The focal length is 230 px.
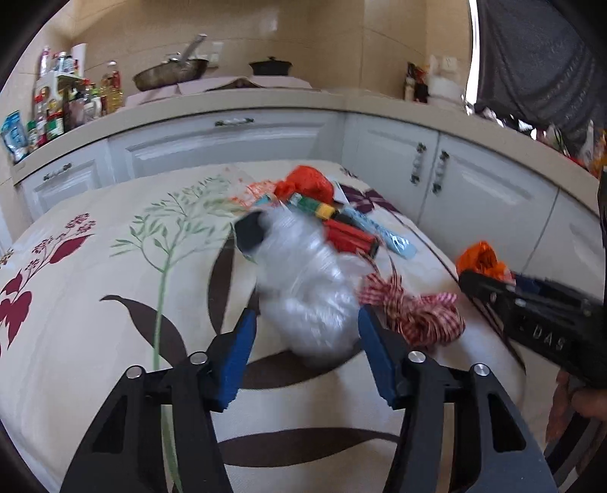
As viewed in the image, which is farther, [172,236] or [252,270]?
[172,236]

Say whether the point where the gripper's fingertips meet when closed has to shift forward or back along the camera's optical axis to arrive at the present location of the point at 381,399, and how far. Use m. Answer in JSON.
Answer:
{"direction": "back", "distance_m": 0.028}

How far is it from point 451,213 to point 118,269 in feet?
2.239

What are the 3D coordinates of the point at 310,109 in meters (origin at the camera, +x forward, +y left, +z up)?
(0.685, -0.012, 0.498)

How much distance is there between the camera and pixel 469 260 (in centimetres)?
14.7

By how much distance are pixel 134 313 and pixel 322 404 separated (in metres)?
0.141

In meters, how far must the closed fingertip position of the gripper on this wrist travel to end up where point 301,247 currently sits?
0.039

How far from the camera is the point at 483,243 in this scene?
0.145 meters

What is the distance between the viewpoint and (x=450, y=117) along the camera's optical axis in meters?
0.409

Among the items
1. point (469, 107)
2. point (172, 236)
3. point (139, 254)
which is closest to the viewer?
point (139, 254)

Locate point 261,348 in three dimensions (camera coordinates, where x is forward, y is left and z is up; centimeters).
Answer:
(12.7, 2.6, -5.5)

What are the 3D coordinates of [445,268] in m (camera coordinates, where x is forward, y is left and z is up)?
(0.197, -0.134, -0.013)

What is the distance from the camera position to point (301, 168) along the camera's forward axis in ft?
0.868

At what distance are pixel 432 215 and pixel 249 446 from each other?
66.8 centimetres

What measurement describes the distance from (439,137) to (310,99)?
429 mm

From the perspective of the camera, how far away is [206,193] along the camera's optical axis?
311 mm

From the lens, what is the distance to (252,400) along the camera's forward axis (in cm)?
10.0

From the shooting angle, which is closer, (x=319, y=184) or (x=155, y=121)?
(x=319, y=184)

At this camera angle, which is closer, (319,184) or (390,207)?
(319,184)

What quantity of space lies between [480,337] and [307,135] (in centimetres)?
78.9

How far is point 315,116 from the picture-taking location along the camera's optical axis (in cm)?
71.0

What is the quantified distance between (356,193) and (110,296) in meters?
0.328

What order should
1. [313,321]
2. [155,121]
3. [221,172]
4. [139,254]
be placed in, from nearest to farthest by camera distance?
[313,321] → [139,254] → [221,172] → [155,121]

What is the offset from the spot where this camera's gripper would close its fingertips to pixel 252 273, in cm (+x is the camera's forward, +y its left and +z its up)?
(4.9, 4.2, 2.0)

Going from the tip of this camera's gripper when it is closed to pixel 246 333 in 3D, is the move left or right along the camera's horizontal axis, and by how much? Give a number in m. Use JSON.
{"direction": "left", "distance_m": 0.028}

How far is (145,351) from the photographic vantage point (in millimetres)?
111

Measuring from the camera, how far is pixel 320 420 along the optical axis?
9.3 centimetres
